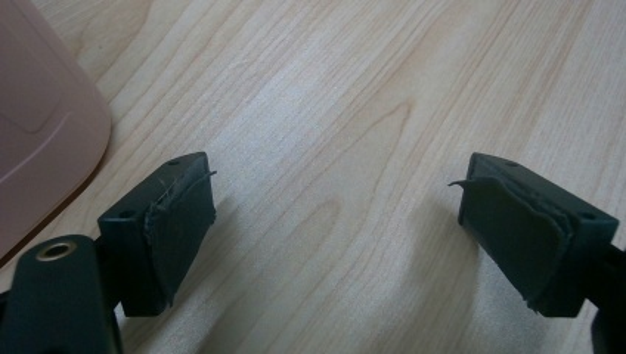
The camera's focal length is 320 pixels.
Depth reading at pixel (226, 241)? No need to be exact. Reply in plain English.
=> 10 centimeters from the camera.
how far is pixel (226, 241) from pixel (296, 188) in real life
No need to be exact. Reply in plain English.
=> Straight line: 3 centimeters.
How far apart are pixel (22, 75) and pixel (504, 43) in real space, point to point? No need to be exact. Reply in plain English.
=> Roughly 16 centimeters in a straight line.
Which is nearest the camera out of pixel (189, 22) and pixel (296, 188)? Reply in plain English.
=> pixel (296, 188)
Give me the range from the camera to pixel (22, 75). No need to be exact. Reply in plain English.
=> Estimated at 8 centimeters.
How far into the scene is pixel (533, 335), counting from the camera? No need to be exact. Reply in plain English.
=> Approximately 9 centimeters.
